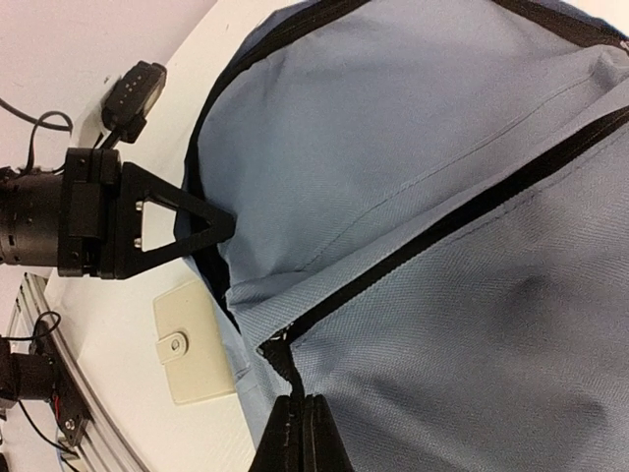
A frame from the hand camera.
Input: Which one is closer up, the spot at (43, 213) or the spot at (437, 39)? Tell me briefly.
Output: The spot at (43, 213) is the nearer one.
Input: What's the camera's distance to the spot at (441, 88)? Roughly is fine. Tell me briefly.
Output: About 190 mm.
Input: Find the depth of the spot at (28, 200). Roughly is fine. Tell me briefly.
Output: Roughly 141 mm from the viewpoint.
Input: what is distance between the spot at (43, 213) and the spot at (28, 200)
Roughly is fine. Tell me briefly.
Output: I'd say 14 mm.
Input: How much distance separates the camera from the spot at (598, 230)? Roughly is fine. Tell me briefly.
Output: About 132 mm from the camera.
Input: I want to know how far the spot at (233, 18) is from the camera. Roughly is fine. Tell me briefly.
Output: About 425 mm from the camera.
